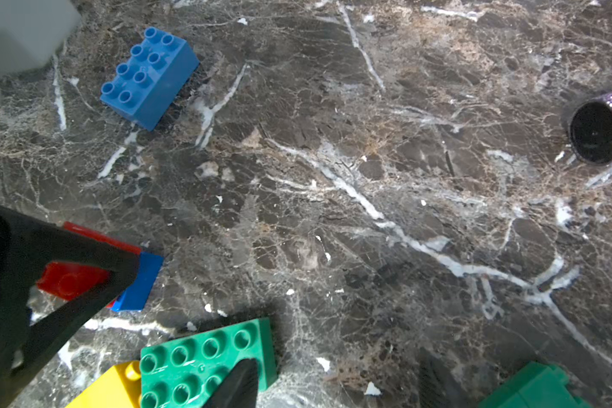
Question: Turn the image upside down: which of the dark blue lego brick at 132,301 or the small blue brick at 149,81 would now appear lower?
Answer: The small blue brick.

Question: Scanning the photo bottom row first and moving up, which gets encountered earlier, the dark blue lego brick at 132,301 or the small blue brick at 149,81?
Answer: The dark blue lego brick.

